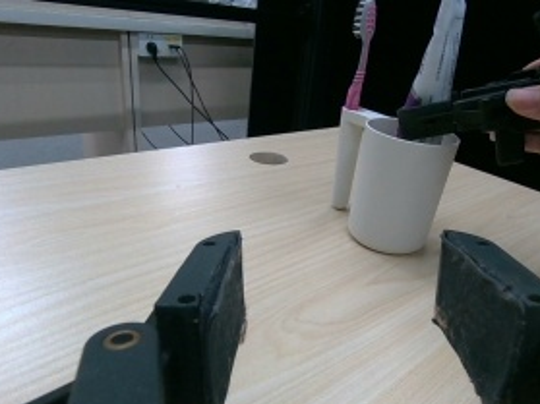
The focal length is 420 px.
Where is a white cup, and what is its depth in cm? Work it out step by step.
Location: (403, 167)
Opposite edges: (355, 176), (439, 199)
Apparent span = √((439 - 355)² + (199 - 176)²) = 87 px
Physical span ≈ 6.8 cm
Depth = focal length × physical span / apparent span = 420 × 6.8 / 87 = 32.8 cm
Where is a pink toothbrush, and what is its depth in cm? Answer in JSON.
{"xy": [355, 91], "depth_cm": 36.5}
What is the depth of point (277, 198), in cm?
42.2
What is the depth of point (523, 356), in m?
0.071
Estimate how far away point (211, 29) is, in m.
1.528
